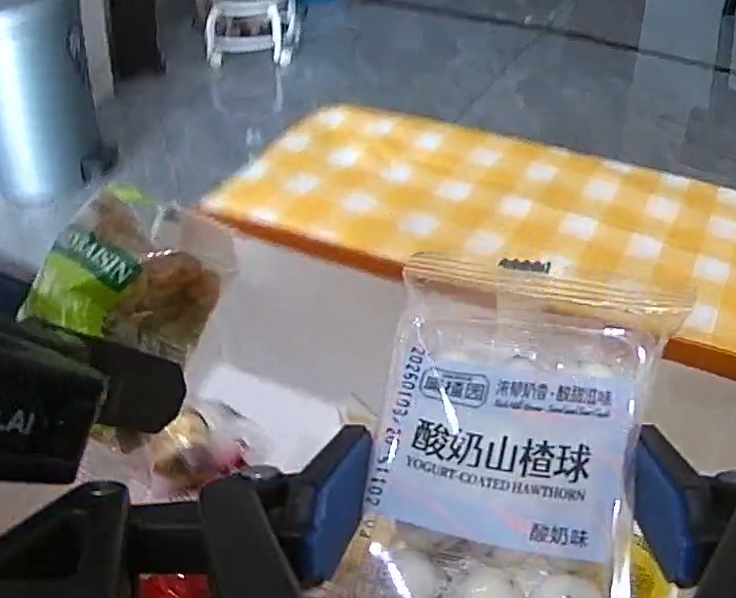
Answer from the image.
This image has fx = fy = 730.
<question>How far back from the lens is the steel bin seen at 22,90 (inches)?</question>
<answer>Roughly 48.1 inches.</answer>
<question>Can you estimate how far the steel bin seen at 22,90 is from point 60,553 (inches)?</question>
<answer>Roughly 53.4 inches.</answer>
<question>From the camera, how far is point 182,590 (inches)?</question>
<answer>Roughly 11.5 inches.</answer>
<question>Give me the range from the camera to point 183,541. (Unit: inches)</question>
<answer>Roughly 3.6 inches.</answer>
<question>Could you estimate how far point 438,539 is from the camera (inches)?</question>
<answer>Roughly 5.1 inches.</answer>
